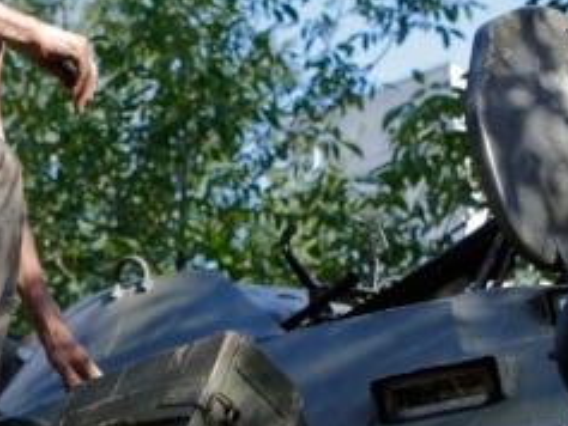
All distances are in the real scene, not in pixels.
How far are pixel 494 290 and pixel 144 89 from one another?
694 centimetres

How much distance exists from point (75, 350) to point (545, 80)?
130 centimetres

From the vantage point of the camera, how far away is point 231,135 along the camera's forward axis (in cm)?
1052

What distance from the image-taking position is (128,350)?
4.65m

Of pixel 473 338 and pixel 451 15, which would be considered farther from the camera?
pixel 451 15

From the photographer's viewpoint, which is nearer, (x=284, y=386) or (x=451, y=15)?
(x=284, y=386)

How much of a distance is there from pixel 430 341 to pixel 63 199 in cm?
708

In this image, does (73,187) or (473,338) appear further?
(73,187)

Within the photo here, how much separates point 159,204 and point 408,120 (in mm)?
1706

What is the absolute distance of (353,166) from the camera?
27408mm

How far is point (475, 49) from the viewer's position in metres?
4.36

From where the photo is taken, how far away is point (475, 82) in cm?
425

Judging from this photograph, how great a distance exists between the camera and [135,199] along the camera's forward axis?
10.5m

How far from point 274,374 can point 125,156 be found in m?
7.23

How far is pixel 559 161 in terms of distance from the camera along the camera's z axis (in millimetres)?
4327

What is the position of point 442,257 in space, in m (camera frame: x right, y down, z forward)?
(0.40, 0.11, 4.73)

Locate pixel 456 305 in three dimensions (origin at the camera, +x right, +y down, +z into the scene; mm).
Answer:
(338, 182, 3685)

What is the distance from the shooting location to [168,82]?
10418 mm

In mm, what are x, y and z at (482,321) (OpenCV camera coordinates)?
(381, 210, 3608)

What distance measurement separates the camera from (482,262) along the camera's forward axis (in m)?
4.73

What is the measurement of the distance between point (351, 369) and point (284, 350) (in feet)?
0.90
